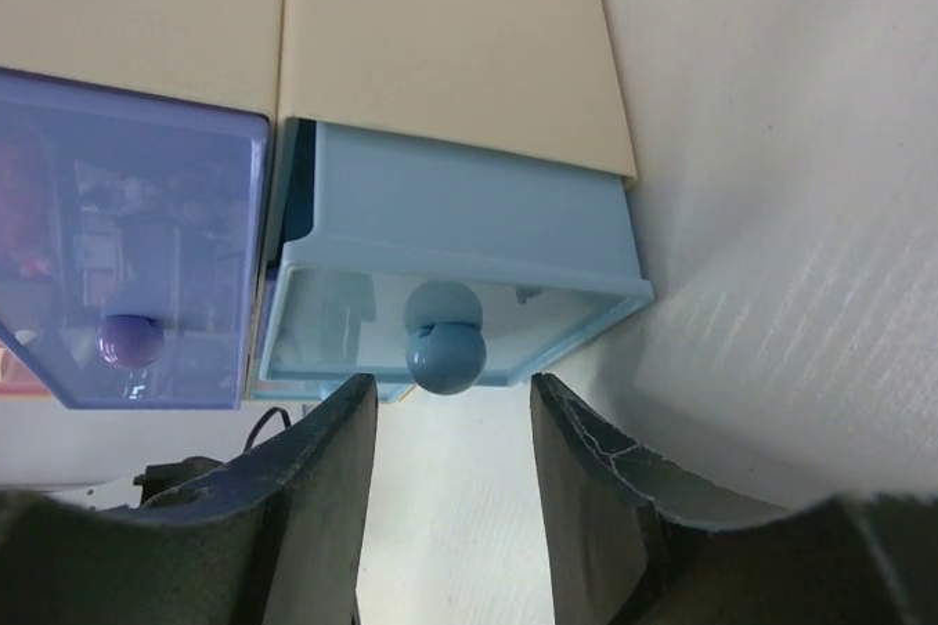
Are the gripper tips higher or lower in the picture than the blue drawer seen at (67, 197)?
Lower.
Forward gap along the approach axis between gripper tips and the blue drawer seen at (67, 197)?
1.5 cm.
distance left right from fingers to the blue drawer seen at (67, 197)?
Left: 7.9 cm.
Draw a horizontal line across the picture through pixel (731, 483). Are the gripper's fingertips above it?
Yes.
